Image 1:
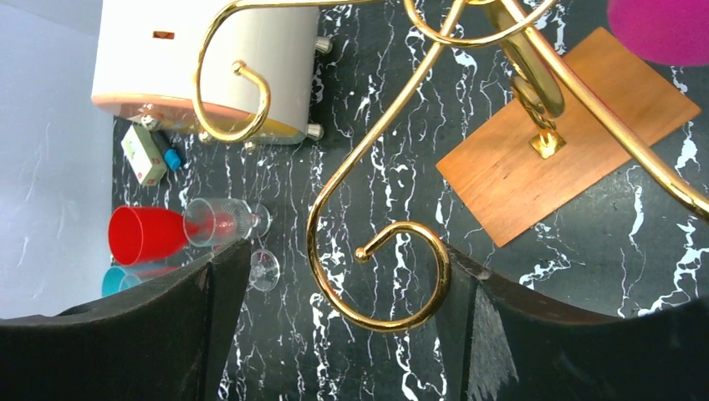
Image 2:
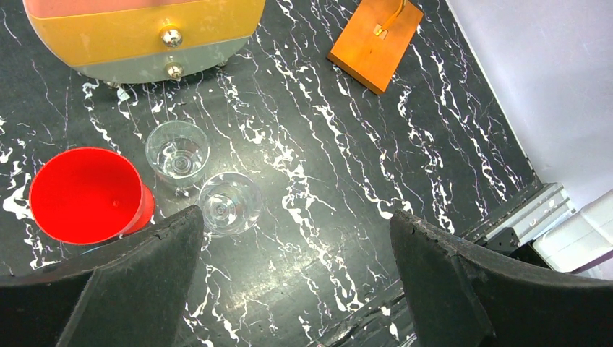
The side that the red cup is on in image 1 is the left.
